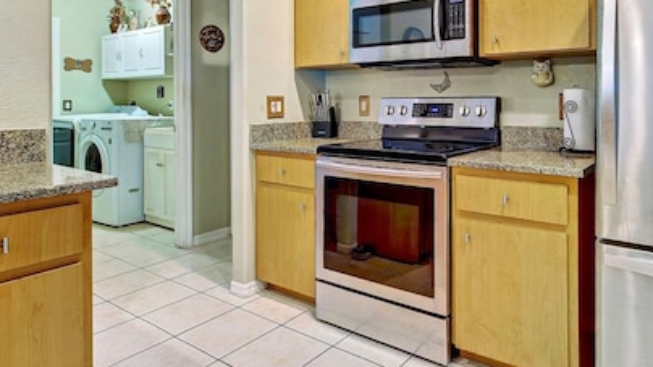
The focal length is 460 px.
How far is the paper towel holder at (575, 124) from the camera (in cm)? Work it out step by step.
Edges: (577, 87), (577, 152)
Real size ≈ 27.8 cm
Size in pixels = 152 − 87 = 65 px
Depth = focal length × real size / size in pixels = 460 × 27.8 / 65 = 196.7 cm
